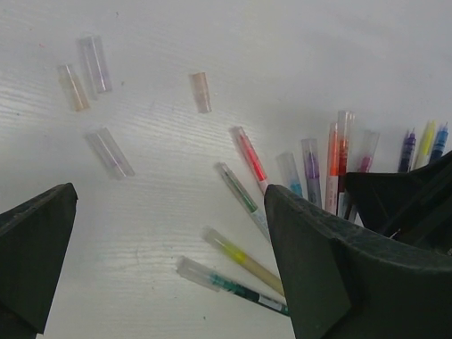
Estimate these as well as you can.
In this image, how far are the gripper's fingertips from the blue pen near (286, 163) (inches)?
about 8.2 inches
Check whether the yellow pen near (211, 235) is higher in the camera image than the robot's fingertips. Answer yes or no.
no
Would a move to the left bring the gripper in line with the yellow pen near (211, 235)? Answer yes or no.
no
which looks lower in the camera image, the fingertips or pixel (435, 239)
pixel (435, 239)
